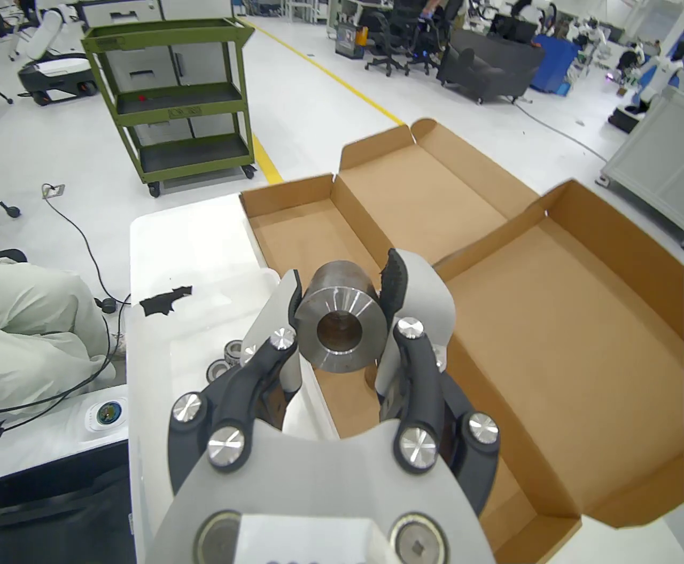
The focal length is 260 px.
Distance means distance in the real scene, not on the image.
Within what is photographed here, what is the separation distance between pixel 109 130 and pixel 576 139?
425.7cm

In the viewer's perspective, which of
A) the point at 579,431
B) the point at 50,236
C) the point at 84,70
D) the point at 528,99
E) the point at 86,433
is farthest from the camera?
the point at 528,99

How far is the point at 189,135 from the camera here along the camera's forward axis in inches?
60.96

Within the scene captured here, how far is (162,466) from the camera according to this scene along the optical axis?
299 millimetres

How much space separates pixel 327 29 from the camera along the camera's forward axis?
3740 millimetres

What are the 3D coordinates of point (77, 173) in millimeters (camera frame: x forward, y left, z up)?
(1531, 1626, 646)

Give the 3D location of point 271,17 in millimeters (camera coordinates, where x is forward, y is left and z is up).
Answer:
(4177, 1054, 4512)

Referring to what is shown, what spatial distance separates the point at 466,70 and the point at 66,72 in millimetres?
3744

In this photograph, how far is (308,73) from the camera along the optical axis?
2.67 metres

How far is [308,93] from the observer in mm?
2361

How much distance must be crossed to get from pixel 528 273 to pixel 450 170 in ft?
0.91

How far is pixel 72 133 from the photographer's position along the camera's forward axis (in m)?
1.81

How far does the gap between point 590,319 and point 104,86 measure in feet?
5.88

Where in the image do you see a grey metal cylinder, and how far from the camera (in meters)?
(343, 324), 0.110 meters

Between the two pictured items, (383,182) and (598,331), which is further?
(383,182)

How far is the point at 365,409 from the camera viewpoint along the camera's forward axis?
13.71 inches

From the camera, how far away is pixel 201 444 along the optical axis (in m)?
0.07

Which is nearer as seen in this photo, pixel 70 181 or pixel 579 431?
pixel 579 431
